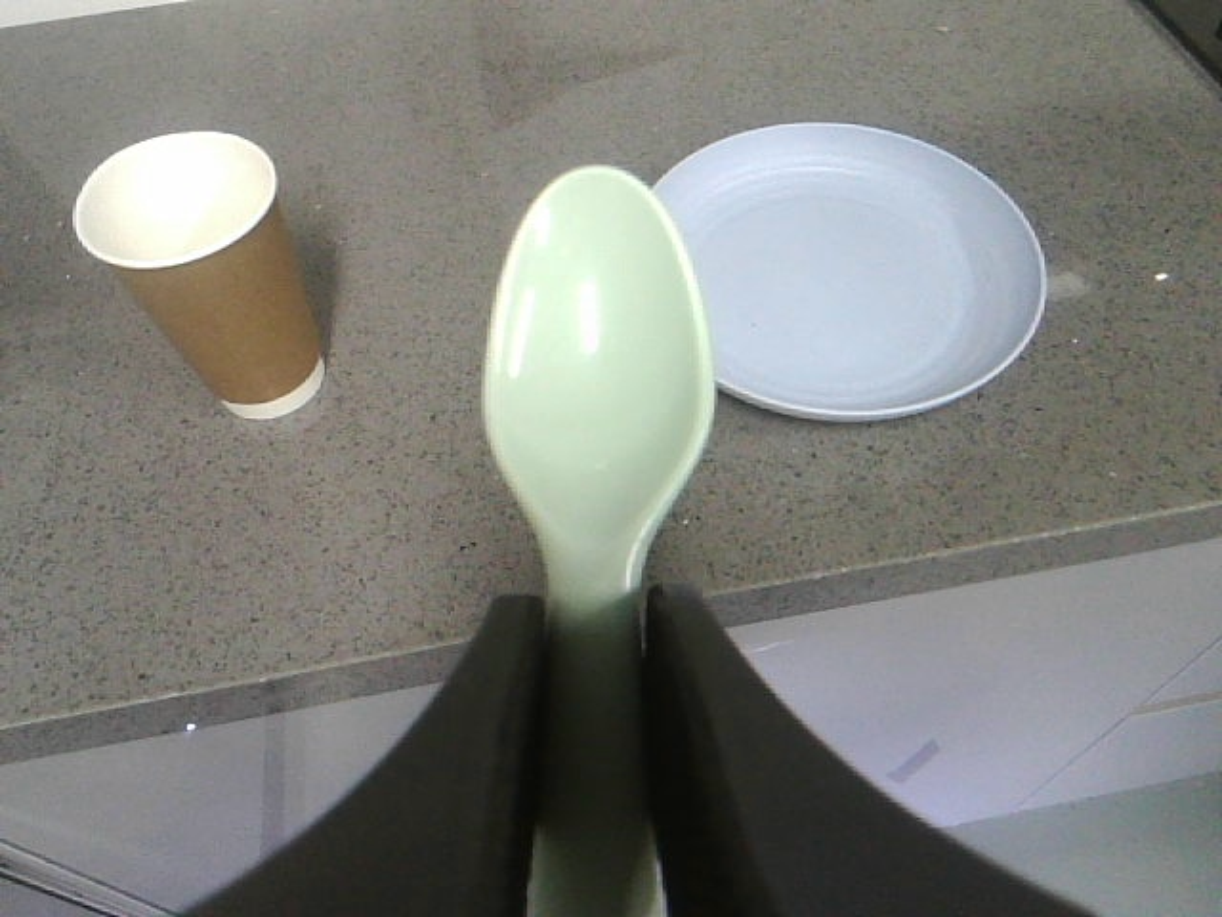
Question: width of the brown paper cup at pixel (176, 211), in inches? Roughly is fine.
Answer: 3 inches

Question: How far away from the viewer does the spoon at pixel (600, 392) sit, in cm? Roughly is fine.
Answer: 13 centimetres

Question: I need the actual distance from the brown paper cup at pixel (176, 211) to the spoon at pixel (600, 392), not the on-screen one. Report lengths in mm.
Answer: 388 millimetres

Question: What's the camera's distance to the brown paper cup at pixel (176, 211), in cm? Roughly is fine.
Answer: 45 centimetres

